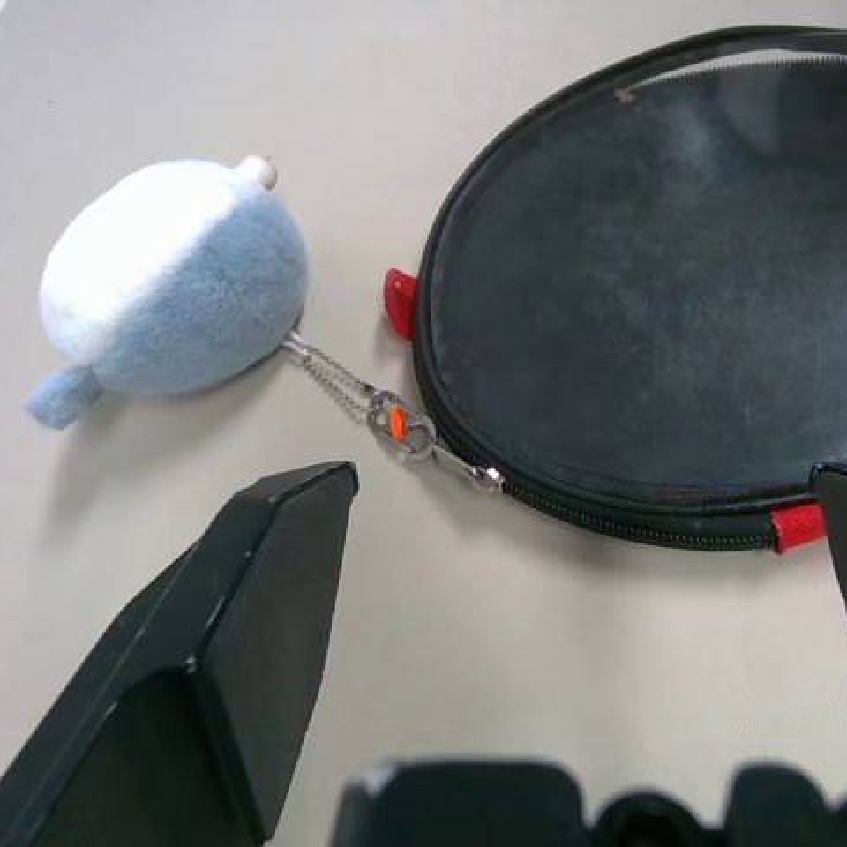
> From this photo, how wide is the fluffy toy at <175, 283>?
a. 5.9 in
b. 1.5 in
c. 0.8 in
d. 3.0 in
d. 3.0 in
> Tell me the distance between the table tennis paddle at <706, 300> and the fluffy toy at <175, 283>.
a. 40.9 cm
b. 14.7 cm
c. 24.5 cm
b. 14.7 cm
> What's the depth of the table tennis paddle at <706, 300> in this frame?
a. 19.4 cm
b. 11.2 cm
a. 19.4 cm
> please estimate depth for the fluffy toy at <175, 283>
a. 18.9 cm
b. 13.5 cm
a. 18.9 cm
